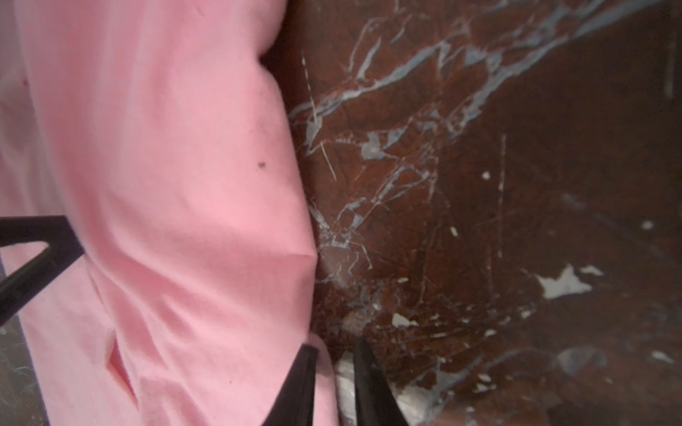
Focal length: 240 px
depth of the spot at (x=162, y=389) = 0.123 metres
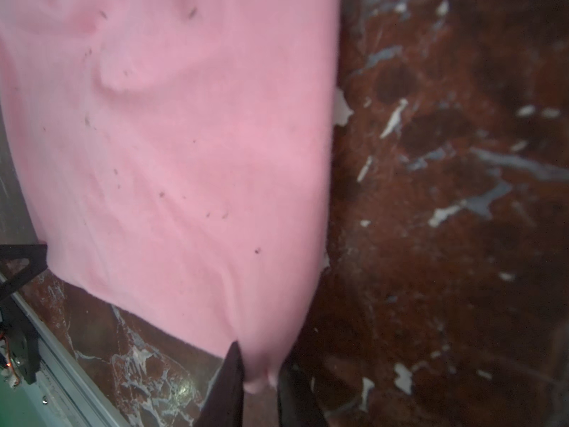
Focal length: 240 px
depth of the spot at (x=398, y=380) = 0.081 metres
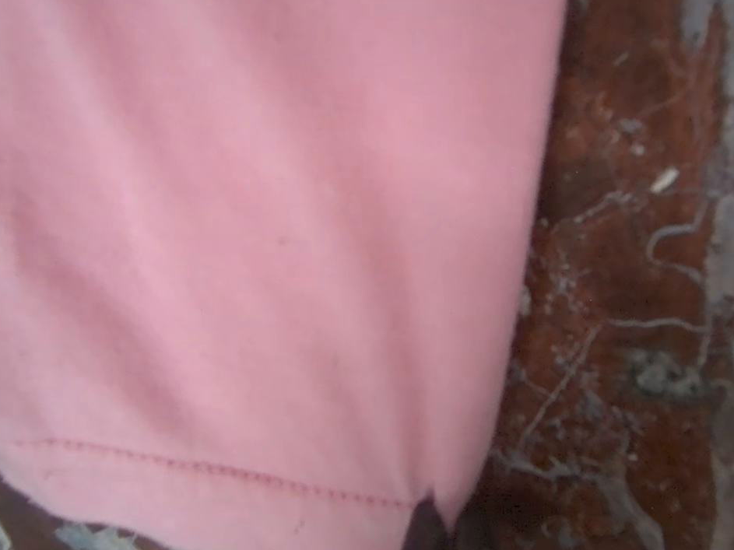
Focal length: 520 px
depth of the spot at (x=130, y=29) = 0.087 metres
